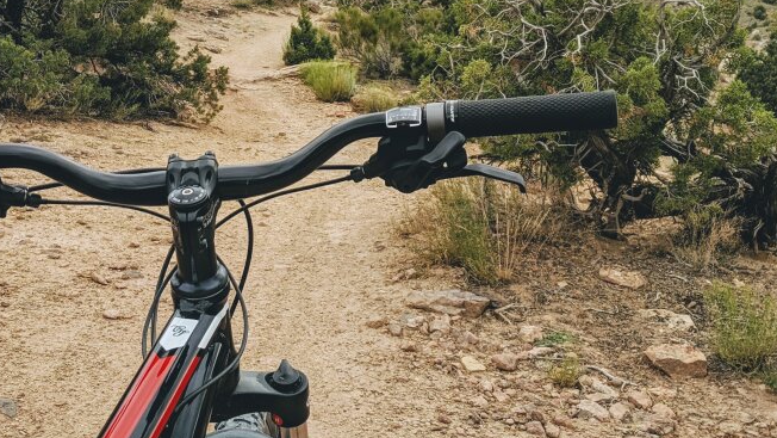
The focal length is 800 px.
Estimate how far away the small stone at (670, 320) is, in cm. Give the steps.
Edges: (638, 312), (695, 326)
True size ≈ 31.9 cm
Size in pixels = √((695 − 638)² + (326 − 312)²) = 59 px
Depth = focal length × true size / size in pixels = 800 × 31.9 / 59 = 432.5 cm
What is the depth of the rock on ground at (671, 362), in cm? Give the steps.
Edges: (646, 360), (707, 360)
True size ≈ 29.5 cm
Size in pixels = 707 − 646 = 61 px
Depth = focal length × true size / size in pixels = 800 × 29.5 / 61 = 386.9 cm
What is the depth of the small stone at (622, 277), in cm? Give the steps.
Edges: (598, 273), (646, 283)
True size ≈ 30.3 cm
Size in pixels = √((646 − 598)² + (283 − 273)²) = 49 px
Depth = focal length × true size / size in pixels = 800 × 30.3 / 49 = 494.7 cm
